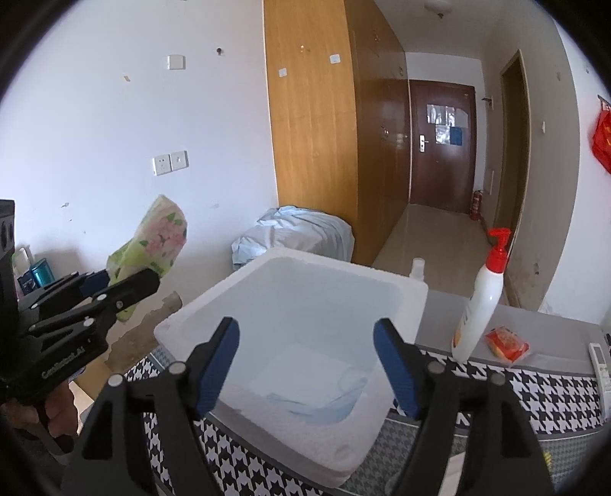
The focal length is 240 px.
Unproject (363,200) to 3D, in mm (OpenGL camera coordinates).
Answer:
(350, 360, -1356)

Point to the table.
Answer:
(535, 389)

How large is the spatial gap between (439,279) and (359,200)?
3.066 ft

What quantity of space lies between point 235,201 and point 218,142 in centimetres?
35.0

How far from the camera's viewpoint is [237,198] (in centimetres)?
124.0

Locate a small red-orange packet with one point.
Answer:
[506,343]

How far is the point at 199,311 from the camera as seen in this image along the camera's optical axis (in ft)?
0.57

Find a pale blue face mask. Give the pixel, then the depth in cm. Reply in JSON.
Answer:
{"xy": [327, 409], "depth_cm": 22.0}

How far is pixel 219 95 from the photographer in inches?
36.25

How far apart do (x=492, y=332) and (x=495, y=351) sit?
1.69 inches

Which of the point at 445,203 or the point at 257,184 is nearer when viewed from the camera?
the point at 257,184

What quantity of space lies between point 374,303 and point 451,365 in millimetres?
185

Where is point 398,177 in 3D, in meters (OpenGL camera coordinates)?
(1.019, 0.904, -2.313)

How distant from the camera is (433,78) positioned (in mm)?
2176

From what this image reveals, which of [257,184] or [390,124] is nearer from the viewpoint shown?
[257,184]

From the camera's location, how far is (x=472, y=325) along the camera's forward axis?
0.761 feet

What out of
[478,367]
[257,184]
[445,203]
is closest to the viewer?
[478,367]

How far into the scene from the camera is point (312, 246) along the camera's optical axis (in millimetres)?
1134

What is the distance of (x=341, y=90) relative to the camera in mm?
994

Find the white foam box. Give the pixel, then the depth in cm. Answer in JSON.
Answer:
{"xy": [412, 290], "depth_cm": 18.0}

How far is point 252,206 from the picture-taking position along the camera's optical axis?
1358 mm
